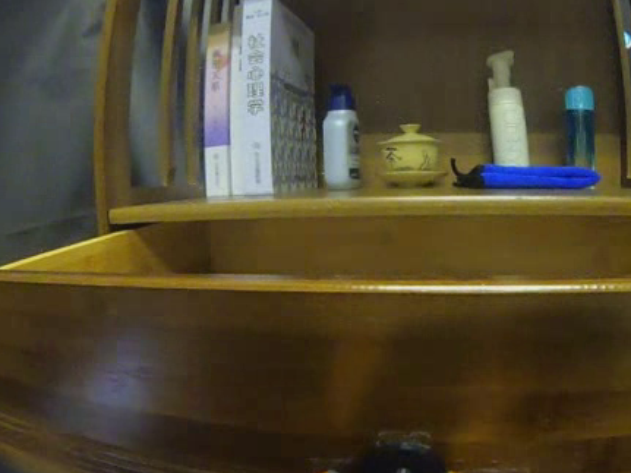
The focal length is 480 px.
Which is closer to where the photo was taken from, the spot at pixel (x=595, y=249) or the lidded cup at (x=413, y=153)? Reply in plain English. In the comparison between the spot at pixel (x=595, y=249) and the lidded cup at (x=413, y=153), the closer to the camera is the spot at pixel (x=595, y=249).
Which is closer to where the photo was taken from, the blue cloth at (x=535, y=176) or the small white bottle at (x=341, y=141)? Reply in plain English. In the comparison between the blue cloth at (x=535, y=176) and the small white bottle at (x=341, y=141), the closer to the camera is the blue cloth.
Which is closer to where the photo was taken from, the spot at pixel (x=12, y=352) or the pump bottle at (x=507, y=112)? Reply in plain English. In the comparison between the spot at pixel (x=12, y=352) and the pump bottle at (x=507, y=112), the closer to the camera is the spot at pixel (x=12, y=352).
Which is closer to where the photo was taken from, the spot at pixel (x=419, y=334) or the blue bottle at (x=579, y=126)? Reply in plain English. In the comparison between the spot at pixel (x=419, y=334) and the blue bottle at (x=579, y=126), the closer to the camera is the spot at pixel (x=419, y=334).
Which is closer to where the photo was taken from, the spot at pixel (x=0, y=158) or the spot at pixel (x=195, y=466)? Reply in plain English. In the comparison between the spot at pixel (x=0, y=158) and the spot at pixel (x=195, y=466), the closer to the camera is the spot at pixel (x=195, y=466).
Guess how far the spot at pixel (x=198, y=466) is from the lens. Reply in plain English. The camera sees the spot at pixel (x=198, y=466) at a depth of 0.164 metres.
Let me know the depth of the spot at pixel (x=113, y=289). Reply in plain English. The spot at pixel (x=113, y=289) appears at a camera distance of 0.168 metres.
